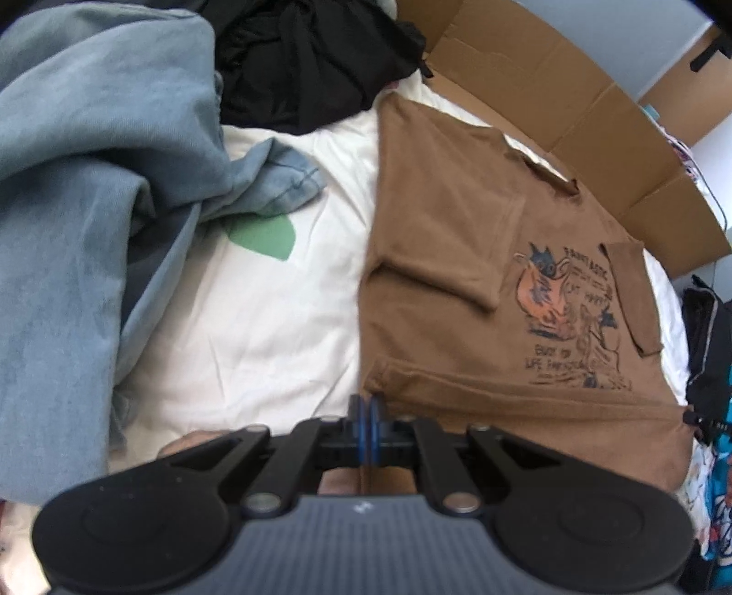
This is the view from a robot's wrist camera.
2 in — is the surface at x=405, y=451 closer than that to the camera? Nope
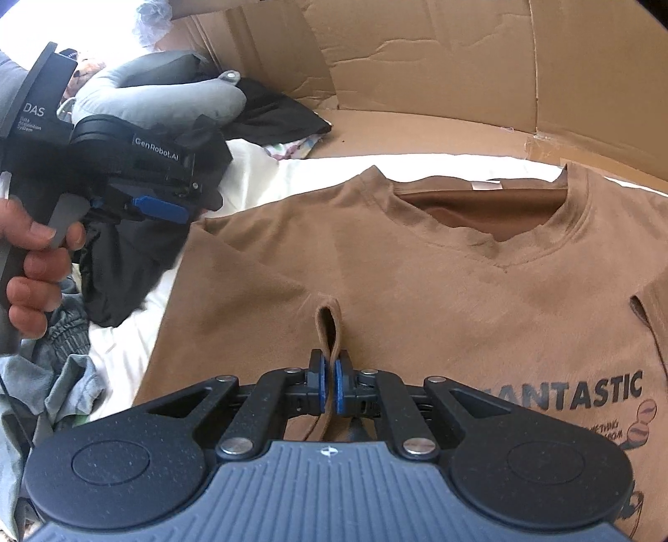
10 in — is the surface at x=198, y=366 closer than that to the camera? Yep
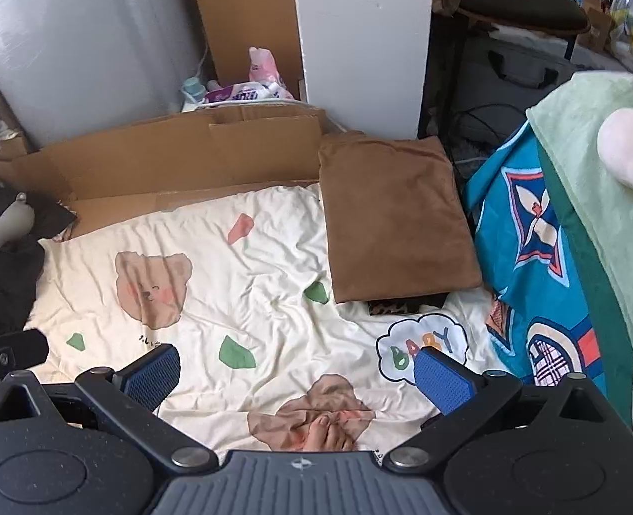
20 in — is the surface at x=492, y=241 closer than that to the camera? Nope
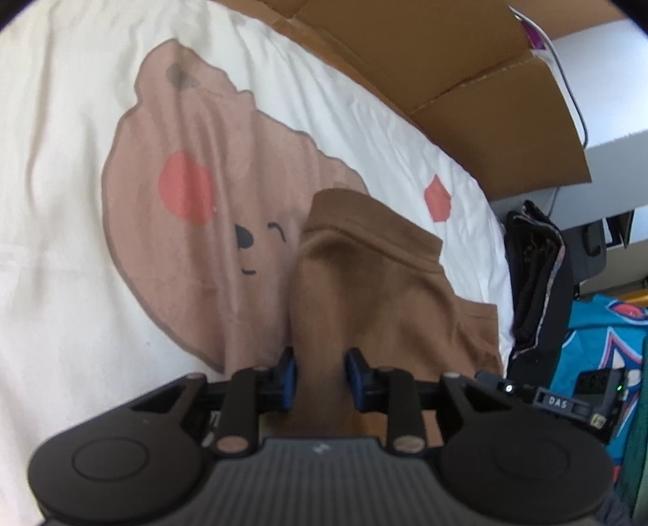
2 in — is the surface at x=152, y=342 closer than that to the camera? Nope
